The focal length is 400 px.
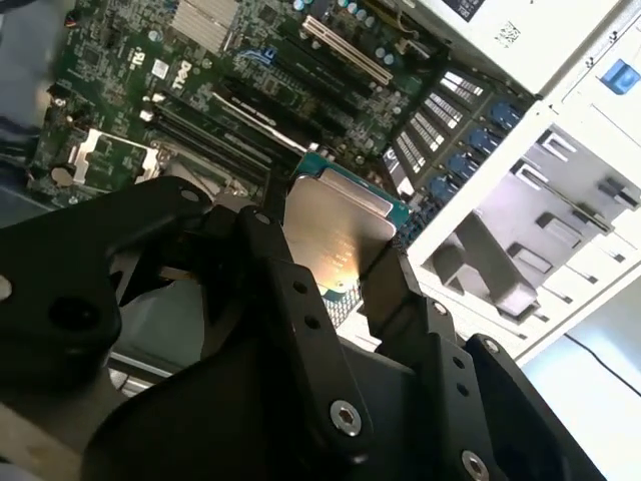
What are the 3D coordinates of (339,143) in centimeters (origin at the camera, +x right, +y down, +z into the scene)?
(1.9, -9.3, 38.3)

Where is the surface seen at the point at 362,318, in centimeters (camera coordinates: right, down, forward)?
(3.2, 6.0, 30.3)

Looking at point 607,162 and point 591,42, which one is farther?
point 607,162

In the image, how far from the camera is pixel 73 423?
2.19 inches

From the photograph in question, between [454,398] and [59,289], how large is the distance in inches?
2.93

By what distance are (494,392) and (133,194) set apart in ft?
0.338

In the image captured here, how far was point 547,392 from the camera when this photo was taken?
2.149 feet

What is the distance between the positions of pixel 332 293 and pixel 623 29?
0.203 meters

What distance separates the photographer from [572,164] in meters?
0.415

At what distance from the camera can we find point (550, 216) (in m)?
0.442

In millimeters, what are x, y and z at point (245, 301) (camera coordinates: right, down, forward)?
(-17, 14, 91)

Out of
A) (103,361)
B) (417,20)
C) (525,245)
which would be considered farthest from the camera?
(525,245)

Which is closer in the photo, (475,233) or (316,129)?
(316,129)

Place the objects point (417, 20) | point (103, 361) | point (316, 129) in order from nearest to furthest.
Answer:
point (103, 361), point (417, 20), point (316, 129)

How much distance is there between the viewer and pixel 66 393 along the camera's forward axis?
0.059m

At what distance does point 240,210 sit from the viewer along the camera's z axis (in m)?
0.110

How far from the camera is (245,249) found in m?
0.097

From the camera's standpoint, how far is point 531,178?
1.317 feet

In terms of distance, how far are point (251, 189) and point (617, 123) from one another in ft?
1.258

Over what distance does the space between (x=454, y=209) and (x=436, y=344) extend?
175mm

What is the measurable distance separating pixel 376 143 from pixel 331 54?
0.302 feet

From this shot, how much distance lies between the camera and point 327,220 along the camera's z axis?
14.2cm
